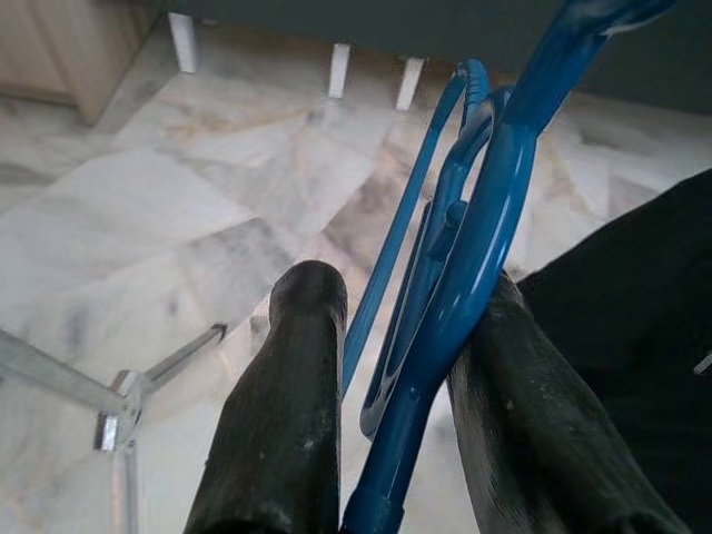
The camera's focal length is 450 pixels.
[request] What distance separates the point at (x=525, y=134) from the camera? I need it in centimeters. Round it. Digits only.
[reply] 7
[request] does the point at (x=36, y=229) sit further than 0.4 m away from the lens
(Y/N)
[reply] Y
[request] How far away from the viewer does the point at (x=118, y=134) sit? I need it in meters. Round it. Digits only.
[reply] 0.98
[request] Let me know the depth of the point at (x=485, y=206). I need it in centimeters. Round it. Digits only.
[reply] 7
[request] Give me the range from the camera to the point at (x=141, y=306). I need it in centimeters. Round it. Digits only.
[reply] 81
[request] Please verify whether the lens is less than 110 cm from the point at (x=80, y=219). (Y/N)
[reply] Y
